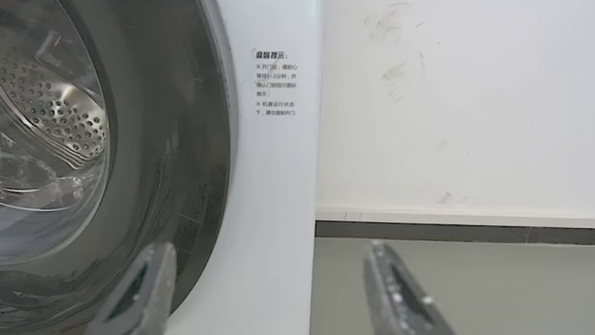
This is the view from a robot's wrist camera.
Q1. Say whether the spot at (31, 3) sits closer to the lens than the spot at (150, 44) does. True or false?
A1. False.

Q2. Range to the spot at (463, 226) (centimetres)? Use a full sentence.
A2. In camera coordinates, the spot at (463, 226) has a depth of 102.5 cm.

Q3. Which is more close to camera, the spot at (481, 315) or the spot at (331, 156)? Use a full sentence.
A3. Of the spot at (331, 156) and the spot at (481, 315), the one nearer the lens is the spot at (481, 315).

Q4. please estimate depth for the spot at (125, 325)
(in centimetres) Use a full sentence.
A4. The spot at (125, 325) appears at a camera distance of 8.0 cm.

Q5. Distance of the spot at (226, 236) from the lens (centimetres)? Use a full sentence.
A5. The picture puts the spot at (226, 236) at a depth of 40.9 cm.

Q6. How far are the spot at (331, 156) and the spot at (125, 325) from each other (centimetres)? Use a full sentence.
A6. The direct distance between the spot at (331, 156) and the spot at (125, 325) works out to 91.8 cm.

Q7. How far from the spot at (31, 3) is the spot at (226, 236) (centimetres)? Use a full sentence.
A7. In the real scene, the spot at (226, 236) and the spot at (31, 3) are separated by 24.4 cm, point to point.

